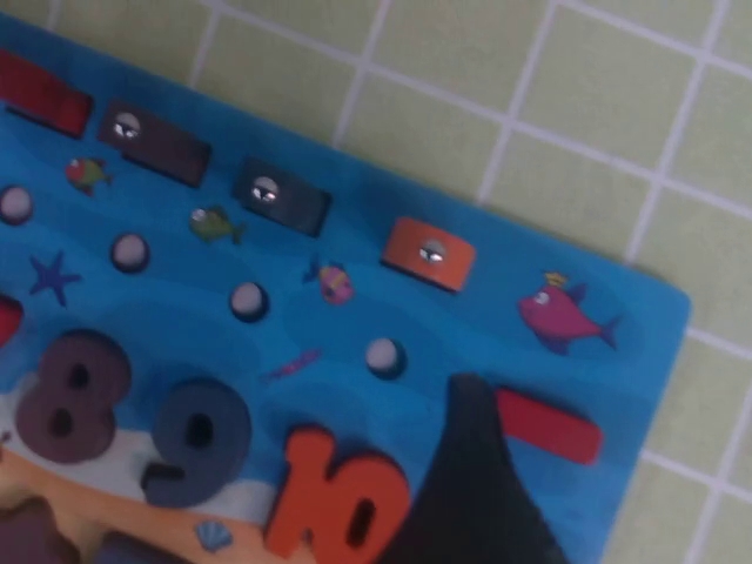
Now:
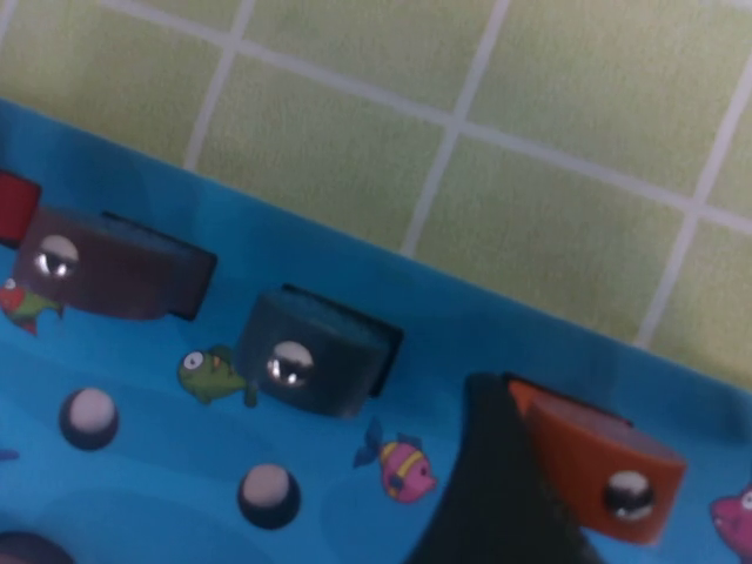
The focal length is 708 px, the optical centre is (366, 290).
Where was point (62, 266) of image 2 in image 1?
[131, 131]
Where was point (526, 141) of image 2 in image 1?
[408, 77]
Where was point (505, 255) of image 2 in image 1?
[394, 149]
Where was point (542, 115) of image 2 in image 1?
[418, 61]
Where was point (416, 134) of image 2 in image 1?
[339, 70]
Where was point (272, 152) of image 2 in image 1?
[245, 79]
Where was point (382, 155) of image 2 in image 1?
[317, 83]
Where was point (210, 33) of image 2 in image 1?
out of view
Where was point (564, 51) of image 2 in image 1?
[432, 20]
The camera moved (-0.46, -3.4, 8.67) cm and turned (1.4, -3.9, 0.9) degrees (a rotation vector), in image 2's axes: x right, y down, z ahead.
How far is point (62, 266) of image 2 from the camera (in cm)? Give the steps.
Match in image 1: (131, 131)
Lens distortion: small
Corrected for the turn = (131, 131) rotated by (-1.4, 3.9, -0.9) degrees = (182, 155)
Disparity in x = 182 − 62 = 120 px
Pixels from centre = 182 − 366 = -184 px
Depth = (focal length × move right − pixels from centre × move ahead) / disparity = (708 × (-0.46) − (-184) × 8.67) / 120 = (-325.68 − (-1595.28)) / 120 = 1269.6 / 120 = 10.6 cm
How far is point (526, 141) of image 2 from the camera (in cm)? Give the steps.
Match in image 1: (408, 77)
Lens distortion: small
Corrected for the turn = (408, 77) rotated by (-1.4, 3.9, -0.9) degrees = (453, 93)
Disparity in x = 453 − 526 = -73 px
Pixels from centre = 453 − 366 = 87 px
Depth = (focal length × move right − pixels from centre × move ahead) / disparity = (708 × (-0.46) − 87 × 8.67) / (-73) = (-325.68 − 754.29) / (-73) = -1079.97 / (-73) = 14.8 cm
